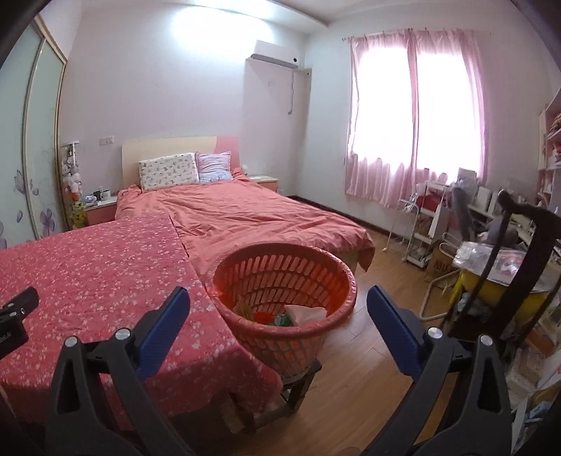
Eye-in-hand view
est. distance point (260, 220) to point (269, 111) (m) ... 2.3
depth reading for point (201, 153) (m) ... 2.4
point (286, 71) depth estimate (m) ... 2.8
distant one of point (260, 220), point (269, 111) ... point (269, 111)
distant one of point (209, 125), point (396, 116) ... point (209, 125)
